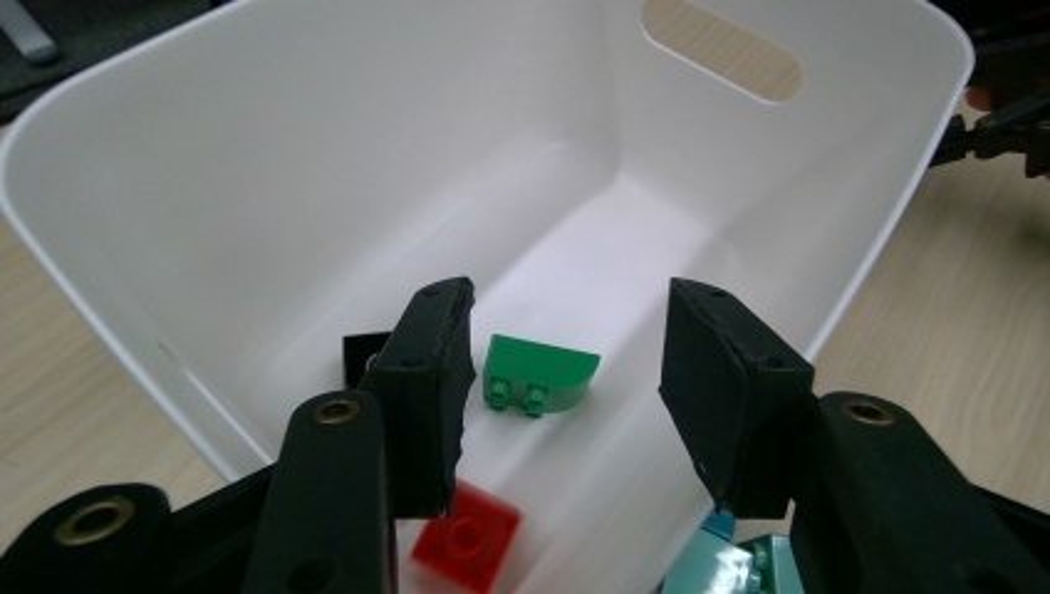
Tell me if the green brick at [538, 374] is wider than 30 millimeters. Yes.
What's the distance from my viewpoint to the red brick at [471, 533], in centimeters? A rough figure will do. The camera is 20 centimeters from the red brick at [471, 533].
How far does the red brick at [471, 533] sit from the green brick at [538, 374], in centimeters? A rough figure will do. Just about 7 centimeters.
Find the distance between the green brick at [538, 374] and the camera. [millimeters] Maybe 227 millimeters.
